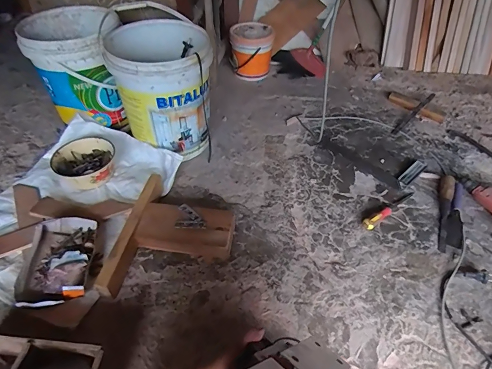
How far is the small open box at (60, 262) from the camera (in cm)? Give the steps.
Edges: (72, 217), (42, 307)
Physical span ≈ 23.4 cm
Apparent span = sqrt((72 - 42)^2 + (307 - 217)^2) = 95 px
Focal length ≈ 330 px
Depth = focal length * physical span / apparent span = 330 * 23.4 / 95 = 81.3 cm
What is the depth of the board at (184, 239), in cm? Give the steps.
Edges: (138, 225), (232, 239)
Physical span ≈ 26.1 cm
Apparent span = sqrt((232 - 138)^2 + (239 - 225)^2) = 95 px
Depth = focal length * physical span / apparent span = 330 * 26.1 / 95 = 90.7 cm
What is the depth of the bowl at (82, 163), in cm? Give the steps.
Edges: (49, 163), (113, 163)
Physical span ≈ 20.1 cm
Apparent span = 113 - 49 = 64 px
Depth = focal length * physical span / apparent span = 330 * 20.1 / 64 = 103.6 cm
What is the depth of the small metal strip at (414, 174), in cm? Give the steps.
Edges: (399, 185), (423, 161)
Physical span ≈ 11.3 cm
Apparent span = sqrt((423 - 399)^2 + (185 - 161)^2) = 34 px
Depth = focal length * physical span / apparent span = 330 * 11.3 / 34 = 109.7 cm
